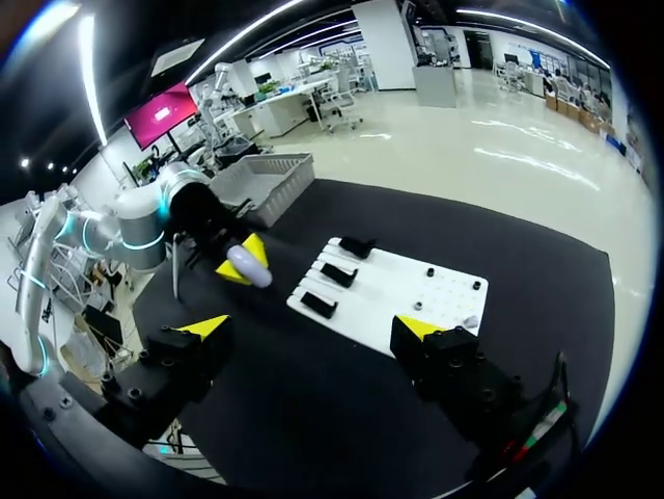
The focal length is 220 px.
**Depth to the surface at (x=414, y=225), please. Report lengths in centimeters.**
39.2cm

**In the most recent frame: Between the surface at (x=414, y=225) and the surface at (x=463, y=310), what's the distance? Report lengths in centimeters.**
19.0cm

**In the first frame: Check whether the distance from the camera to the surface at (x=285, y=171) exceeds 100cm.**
No

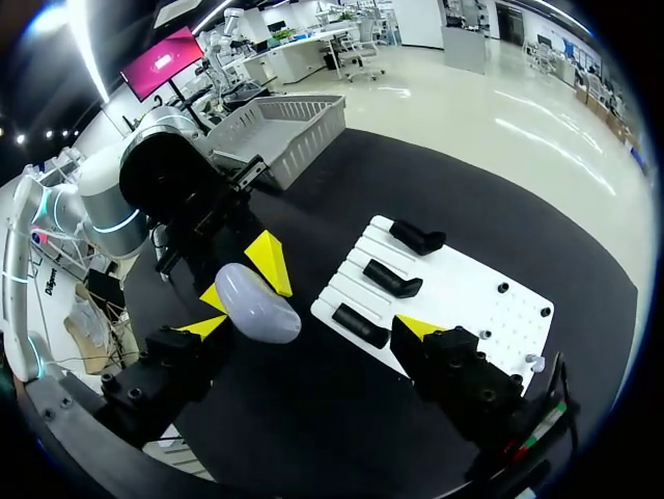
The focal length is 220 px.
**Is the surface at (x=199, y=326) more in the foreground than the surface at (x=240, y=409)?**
Yes

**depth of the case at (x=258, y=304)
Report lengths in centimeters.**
9.9cm

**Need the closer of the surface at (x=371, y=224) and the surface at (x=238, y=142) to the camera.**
The surface at (x=371, y=224)

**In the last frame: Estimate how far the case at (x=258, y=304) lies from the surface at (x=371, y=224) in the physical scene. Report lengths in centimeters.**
22.3cm

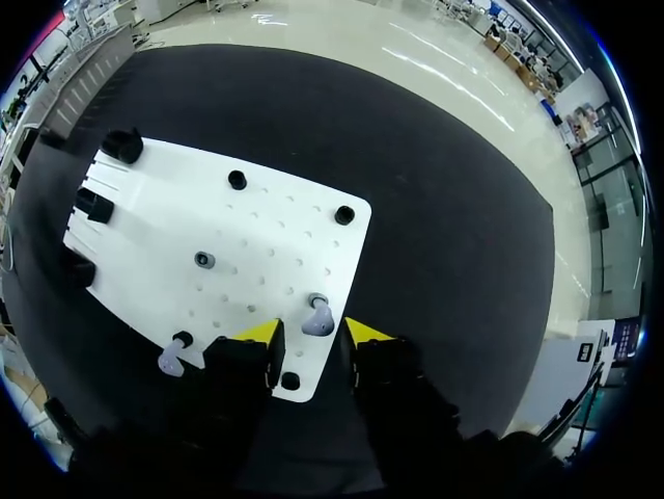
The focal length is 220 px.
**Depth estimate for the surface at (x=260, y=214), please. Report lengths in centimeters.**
15.0cm

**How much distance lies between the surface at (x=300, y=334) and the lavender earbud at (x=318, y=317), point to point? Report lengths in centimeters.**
3.7cm

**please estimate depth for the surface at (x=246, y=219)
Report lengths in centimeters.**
14.9cm

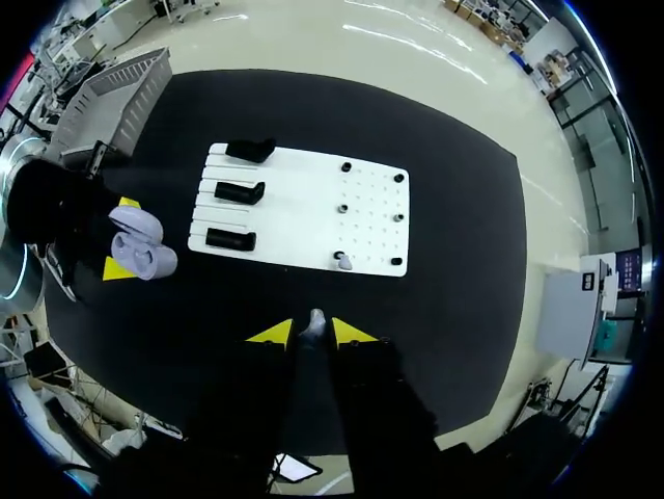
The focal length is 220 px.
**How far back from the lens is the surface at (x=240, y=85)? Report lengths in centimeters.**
29.6cm

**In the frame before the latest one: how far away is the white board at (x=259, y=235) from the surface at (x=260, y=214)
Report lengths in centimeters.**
1.5cm

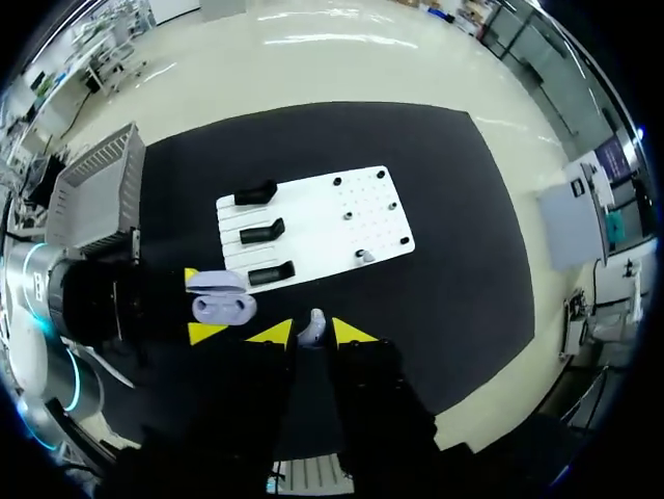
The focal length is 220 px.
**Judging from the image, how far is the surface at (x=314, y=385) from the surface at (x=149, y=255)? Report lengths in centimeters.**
34.9cm

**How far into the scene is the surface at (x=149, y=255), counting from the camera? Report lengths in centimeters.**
29.6cm

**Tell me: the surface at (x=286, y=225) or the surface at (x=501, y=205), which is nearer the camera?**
The surface at (x=286, y=225)

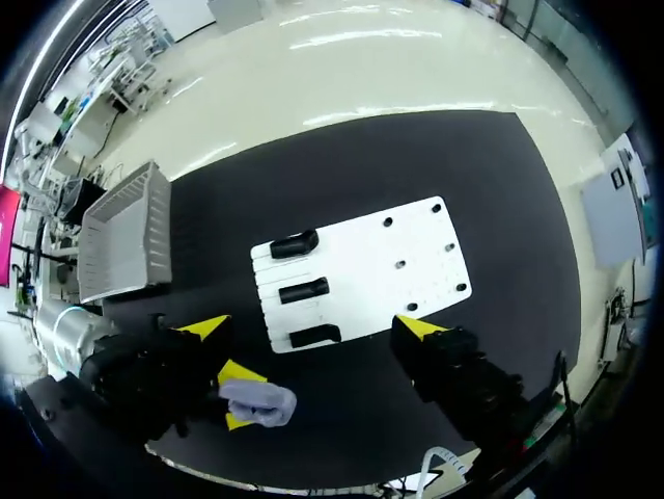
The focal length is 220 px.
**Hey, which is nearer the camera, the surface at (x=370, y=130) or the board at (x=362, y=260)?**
The board at (x=362, y=260)

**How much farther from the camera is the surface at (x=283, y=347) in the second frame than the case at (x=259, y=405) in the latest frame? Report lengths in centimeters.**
13.8cm

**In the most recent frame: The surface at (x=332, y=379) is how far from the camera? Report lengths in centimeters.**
26.2cm

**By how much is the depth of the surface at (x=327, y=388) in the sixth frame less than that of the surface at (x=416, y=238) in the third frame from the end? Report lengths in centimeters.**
4.0cm

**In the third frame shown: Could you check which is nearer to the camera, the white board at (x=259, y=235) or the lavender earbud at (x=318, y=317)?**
The lavender earbud

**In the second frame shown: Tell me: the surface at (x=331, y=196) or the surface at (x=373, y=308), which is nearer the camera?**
The surface at (x=373, y=308)

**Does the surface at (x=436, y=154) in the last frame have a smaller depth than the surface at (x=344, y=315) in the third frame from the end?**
No

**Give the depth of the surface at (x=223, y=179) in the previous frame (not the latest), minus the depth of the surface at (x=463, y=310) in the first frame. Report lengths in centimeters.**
8.5cm

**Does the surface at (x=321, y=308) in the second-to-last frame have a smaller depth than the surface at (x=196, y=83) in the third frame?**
No

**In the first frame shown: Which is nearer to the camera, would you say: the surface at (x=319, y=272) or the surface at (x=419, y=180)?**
The surface at (x=319, y=272)

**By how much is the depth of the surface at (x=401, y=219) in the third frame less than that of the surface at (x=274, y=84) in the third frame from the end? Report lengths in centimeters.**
13.4cm

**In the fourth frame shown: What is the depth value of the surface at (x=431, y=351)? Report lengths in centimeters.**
28.4cm

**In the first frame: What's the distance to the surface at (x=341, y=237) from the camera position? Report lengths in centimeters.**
43.0cm

